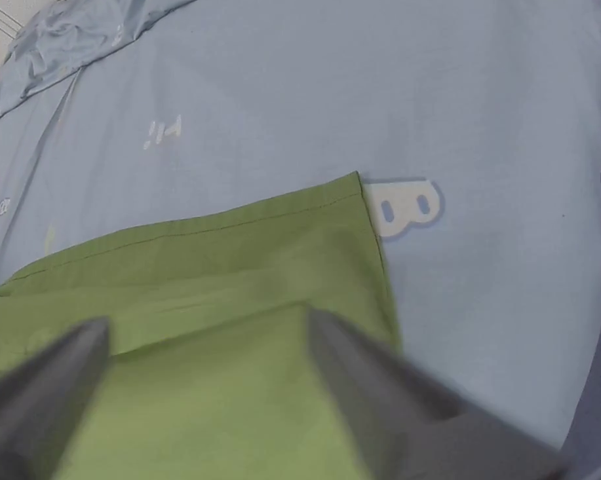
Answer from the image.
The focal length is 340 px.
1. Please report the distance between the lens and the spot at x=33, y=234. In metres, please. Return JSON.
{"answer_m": 0.358}
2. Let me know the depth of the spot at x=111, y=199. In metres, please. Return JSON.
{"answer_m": 0.305}
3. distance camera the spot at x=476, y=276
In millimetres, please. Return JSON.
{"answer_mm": 167}
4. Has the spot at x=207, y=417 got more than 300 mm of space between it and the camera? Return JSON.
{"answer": false}
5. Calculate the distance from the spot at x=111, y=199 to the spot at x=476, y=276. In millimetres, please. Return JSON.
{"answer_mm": 310}
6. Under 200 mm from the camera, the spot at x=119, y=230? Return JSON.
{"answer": false}
